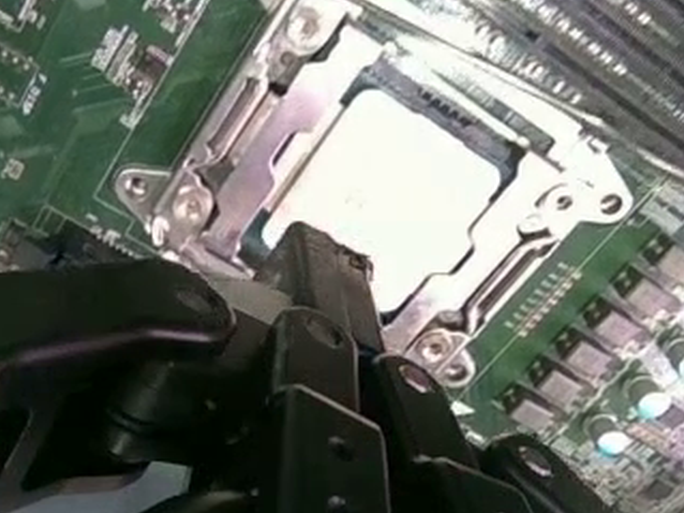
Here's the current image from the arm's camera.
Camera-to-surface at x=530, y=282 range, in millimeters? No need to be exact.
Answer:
216
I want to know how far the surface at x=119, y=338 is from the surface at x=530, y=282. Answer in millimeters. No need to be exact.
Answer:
140
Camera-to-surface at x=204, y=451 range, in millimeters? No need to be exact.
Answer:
111
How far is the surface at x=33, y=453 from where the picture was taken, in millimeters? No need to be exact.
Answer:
95
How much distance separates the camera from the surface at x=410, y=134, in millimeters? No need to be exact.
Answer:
187
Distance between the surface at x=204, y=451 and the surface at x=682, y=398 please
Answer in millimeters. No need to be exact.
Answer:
168
